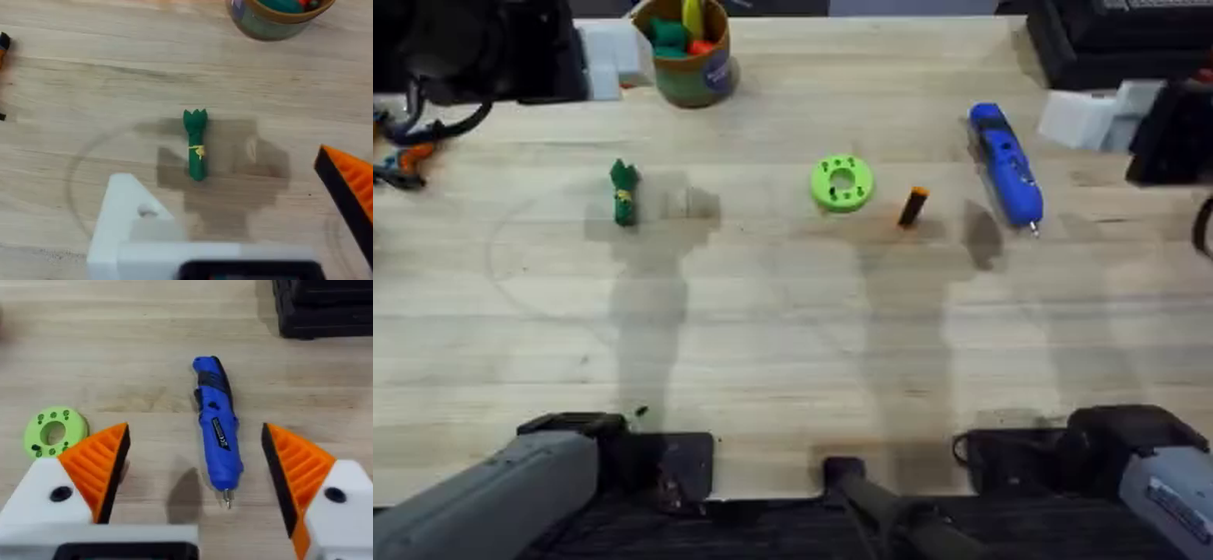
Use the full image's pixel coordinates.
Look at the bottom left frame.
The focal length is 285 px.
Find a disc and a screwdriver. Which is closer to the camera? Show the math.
Disc: pixel (53, 430), depth ~ 43.6 cm
Screwdriver: pixel (216, 428), depth ~ 38.7 cm
Compare the depths: 38.7 < 43.6
Answer: screwdriver
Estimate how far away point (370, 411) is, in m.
0.433
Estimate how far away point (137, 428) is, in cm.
43.6
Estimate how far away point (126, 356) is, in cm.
48.4
